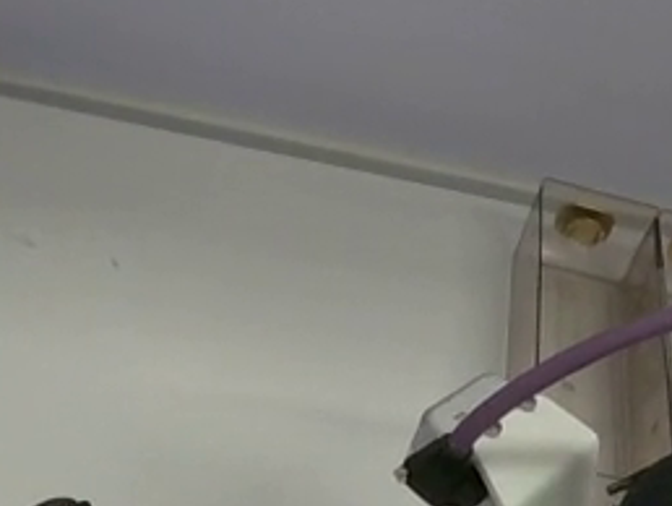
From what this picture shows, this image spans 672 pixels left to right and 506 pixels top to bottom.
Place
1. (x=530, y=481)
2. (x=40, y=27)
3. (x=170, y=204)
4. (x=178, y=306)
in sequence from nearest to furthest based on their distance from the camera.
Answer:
(x=530, y=481) < (x=178, y=306) < (x=170, y=204) < (x=40, y=27)

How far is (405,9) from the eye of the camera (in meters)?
0.699

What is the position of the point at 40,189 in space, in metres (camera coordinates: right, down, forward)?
(-0.179, -0.036, 0.655)

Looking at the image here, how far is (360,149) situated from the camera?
2.517 ft

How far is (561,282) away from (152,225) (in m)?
0.266

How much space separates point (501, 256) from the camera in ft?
2.251

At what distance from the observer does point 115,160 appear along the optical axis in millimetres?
689

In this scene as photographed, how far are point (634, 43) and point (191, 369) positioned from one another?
0.370 metres

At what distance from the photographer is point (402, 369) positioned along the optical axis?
1.952ft

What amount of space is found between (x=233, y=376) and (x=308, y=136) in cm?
25.3

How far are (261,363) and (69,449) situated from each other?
0.385 feet

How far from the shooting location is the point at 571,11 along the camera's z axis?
68.7 cm

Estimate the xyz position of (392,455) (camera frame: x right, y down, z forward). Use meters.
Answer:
(0.030, 0.109, 0.545)

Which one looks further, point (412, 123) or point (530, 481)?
point (412, 123)

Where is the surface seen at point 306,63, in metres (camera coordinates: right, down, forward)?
(-0.019, -0.127, 0.734)

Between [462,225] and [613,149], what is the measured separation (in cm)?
13.7

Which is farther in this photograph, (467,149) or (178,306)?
(467,149)

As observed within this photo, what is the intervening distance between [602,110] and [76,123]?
36.0cm

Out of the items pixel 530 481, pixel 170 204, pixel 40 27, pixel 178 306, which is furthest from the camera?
pixel 40 27

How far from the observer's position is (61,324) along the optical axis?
1.887ft

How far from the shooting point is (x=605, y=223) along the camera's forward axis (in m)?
0.666

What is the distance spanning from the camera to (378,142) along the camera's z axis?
0.768 meters
